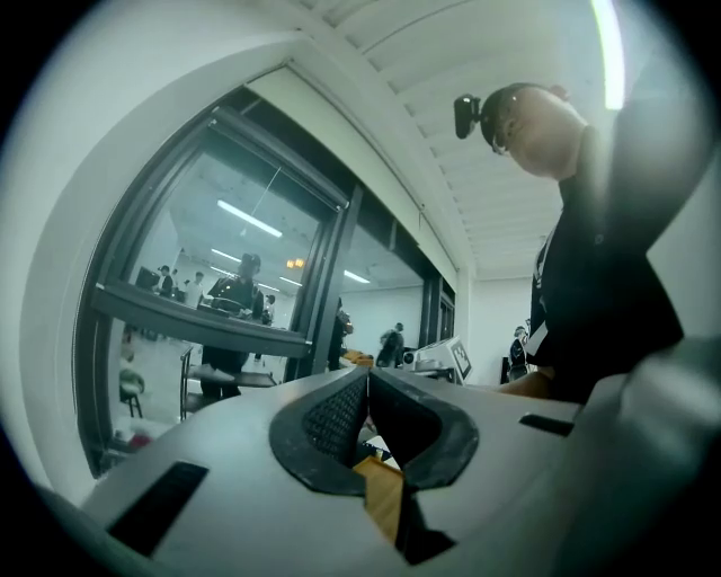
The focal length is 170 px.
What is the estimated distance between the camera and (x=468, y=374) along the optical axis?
8.62 inches

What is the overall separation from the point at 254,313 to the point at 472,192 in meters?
2.407

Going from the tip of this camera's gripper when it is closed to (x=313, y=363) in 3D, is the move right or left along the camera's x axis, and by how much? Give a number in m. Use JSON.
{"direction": "left", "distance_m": 0.230}

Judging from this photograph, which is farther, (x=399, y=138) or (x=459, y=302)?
(x=459, y=302)

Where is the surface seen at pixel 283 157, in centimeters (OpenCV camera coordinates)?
(-37.5, -60.6, 63.5)

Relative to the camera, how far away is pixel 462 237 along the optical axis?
2.281 metres

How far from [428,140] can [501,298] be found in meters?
3.040

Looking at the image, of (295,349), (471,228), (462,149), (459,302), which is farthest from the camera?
(459,302)

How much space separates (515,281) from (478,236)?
140.0 centimetres

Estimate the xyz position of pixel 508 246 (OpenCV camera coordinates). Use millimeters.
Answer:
(2490, -704, 2364)

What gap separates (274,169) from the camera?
2.130 feet

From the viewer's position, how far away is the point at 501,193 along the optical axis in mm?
1557

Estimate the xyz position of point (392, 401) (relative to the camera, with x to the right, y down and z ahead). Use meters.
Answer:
(0.015, 0.061, 0.079)

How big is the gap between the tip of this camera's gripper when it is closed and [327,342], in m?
0.706

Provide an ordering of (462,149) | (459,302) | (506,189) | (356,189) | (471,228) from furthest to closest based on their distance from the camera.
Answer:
(459,302) > (471,228) > (506,189) > (462,149) > (356,189)

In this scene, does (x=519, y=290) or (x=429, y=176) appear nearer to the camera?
(x=429, y=176)

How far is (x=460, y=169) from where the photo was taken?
1463 millimetres

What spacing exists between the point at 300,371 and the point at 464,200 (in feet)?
7.991

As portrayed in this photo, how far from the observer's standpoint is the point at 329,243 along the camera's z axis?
86.9 centimetres

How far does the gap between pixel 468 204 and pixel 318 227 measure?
198.5 cm

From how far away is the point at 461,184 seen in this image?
5.345 ft

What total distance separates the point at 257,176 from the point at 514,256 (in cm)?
381.8

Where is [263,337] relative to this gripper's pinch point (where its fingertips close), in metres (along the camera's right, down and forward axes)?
(-0.385, 0.136, 0.459)

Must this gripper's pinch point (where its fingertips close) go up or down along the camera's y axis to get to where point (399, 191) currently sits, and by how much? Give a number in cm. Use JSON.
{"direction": "up", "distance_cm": 91.3}

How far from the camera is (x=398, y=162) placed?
1269 mm

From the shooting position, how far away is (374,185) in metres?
1.096

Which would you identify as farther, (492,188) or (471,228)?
(471,228)
